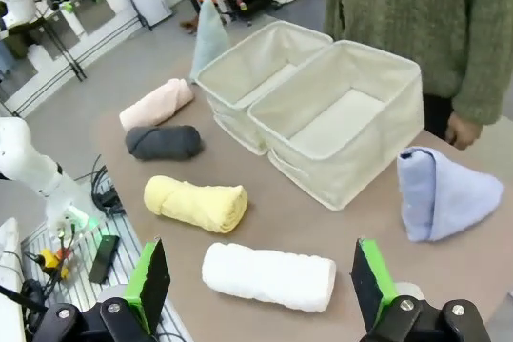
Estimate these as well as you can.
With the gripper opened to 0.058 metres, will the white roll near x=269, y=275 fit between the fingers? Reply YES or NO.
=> NO
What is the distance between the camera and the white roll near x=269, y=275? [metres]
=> approximately 0.487 metres
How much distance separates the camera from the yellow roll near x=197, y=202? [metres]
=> approximately 0.635 metres
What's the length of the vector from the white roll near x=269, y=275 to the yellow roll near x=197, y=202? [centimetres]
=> approximately 21.5 centimetres
